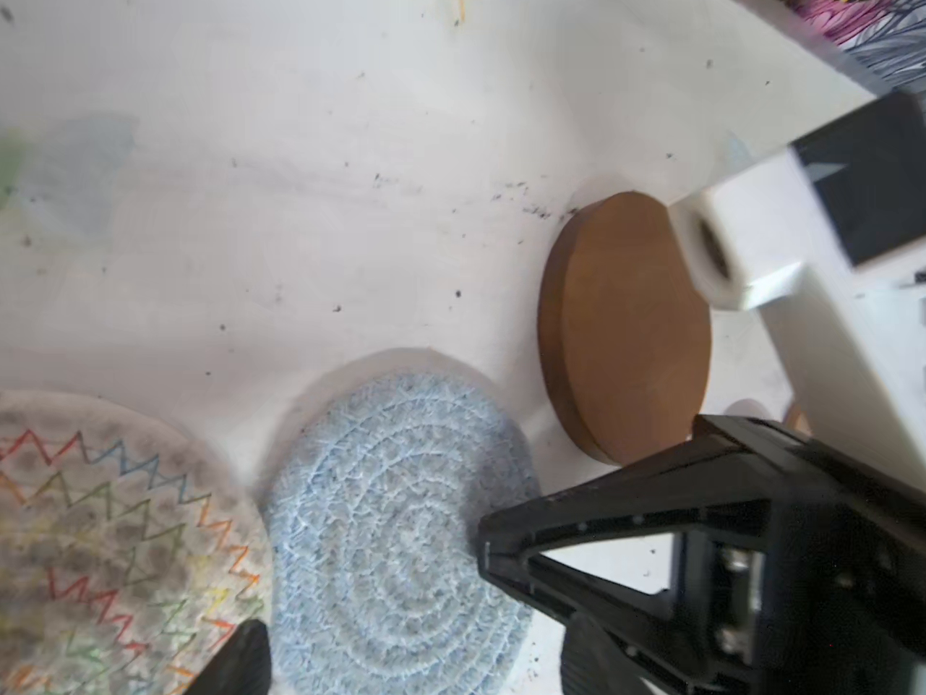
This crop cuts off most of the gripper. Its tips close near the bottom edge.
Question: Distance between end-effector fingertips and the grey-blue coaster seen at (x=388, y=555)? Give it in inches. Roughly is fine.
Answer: 2

